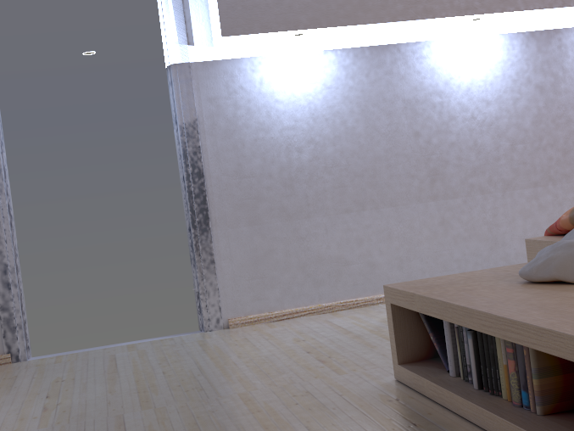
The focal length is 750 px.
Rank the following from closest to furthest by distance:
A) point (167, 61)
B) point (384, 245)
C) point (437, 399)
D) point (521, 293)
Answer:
point (521, 293) → point (437, 399) → point (167, 61) → point (384, 245)

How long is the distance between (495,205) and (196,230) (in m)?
1.59

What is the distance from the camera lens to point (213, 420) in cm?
222

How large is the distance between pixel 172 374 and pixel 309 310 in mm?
1068

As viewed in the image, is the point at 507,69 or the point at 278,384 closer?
the point at 278,384

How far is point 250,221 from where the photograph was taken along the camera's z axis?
370 cm

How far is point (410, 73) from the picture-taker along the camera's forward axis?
390cm

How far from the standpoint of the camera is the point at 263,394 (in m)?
2.45

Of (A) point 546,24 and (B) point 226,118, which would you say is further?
(A) point 546,24

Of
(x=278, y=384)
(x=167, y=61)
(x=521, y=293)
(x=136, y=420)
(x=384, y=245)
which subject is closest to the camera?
(x=521, y=293)

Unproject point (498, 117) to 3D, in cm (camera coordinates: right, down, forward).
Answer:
(111, -52, 403)

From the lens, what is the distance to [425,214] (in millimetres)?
3930

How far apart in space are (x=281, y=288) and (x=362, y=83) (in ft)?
3.66

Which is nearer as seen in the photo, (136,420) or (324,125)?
(136,420)

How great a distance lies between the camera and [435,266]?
3.95 metres

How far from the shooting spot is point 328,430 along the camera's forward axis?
79.7 inches

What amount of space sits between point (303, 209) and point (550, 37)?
1.65 metres

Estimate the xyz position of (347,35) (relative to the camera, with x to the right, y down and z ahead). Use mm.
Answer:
(303, -912, 3813)

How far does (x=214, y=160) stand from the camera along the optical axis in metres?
3.65

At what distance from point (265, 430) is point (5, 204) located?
1.93m

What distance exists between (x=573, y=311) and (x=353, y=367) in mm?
1079

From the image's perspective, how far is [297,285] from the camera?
148 inches

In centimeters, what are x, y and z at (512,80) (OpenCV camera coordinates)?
(119, -72, 405)
